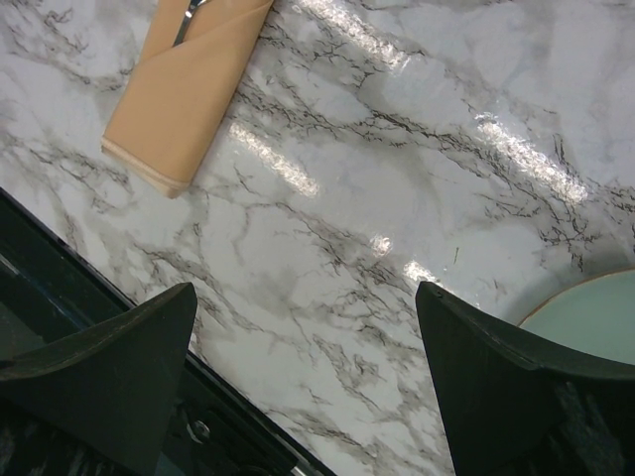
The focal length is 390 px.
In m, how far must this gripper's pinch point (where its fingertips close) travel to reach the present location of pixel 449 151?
0.186

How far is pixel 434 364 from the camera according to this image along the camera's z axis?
12.8cm

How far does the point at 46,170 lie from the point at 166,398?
0.392 meters

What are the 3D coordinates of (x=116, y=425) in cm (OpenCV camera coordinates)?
(-4.8, 4.4, 9.1)

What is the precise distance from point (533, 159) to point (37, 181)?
474mm

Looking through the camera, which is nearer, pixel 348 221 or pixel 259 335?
pixel 348 221

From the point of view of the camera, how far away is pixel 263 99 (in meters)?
0.314

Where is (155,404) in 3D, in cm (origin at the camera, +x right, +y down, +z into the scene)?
(-4.8, 4.8, 11.3)

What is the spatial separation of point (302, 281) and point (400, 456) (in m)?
0.193

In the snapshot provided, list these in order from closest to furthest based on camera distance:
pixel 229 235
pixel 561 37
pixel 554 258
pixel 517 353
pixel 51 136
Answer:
pixel 517 353, pixel 561 37, pixel 554 258, pixel 229 235, pixel 51 136

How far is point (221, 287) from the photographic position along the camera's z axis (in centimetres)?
37.6

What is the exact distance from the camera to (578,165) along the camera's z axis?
0.260 metres

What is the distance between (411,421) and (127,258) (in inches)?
12.71

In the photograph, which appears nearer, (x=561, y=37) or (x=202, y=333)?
(x=561, y=37)

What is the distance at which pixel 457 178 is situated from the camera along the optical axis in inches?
11.23

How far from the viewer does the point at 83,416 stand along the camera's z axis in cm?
7.9

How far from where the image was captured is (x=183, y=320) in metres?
0.136

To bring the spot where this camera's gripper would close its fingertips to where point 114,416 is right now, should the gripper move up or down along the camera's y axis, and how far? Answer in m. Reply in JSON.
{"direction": "down", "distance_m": 0.022}

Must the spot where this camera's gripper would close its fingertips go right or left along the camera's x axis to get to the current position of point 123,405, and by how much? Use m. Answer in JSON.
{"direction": "left", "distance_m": 0.042}

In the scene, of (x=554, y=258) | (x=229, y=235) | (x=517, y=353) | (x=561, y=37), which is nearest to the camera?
(x=517, y=353)

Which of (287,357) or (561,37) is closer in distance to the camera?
(561,37)

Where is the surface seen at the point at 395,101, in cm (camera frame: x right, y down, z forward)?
(5.5, -10.1, 28.4)

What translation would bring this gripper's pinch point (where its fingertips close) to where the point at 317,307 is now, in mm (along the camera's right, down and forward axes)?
(4, 41, 201)

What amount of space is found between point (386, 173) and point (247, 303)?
180 millimetres

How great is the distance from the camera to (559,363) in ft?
0.235

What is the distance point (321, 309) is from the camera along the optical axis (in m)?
0.349
